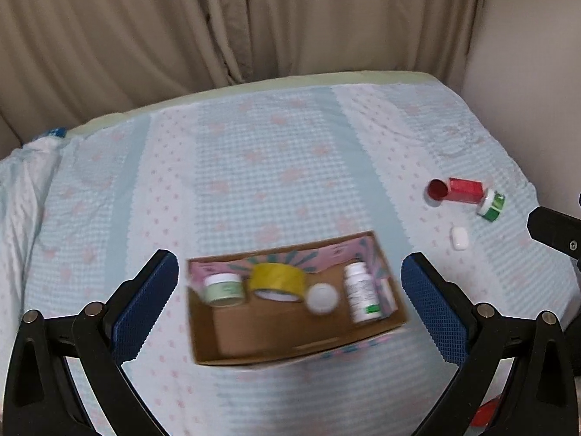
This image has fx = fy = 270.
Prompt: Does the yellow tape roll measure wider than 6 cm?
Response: yes

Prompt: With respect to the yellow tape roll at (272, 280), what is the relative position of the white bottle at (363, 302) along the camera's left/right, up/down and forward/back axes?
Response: right by 15.7 cm, down by 5.2 cm, forward by 1.3 cm

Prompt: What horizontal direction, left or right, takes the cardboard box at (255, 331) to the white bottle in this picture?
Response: right

